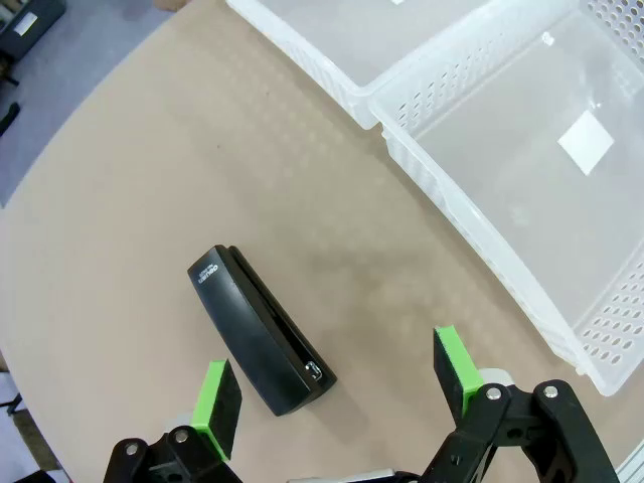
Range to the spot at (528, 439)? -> Roughly 8.2 cm from the viewpoint.
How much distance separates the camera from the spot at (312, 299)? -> I'd say 24.7 cm.
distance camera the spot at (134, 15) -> I'd say 134.2 cm.
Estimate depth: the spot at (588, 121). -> Around 22.7 cm.
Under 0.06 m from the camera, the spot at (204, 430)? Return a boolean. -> False
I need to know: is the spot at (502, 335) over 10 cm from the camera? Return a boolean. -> True
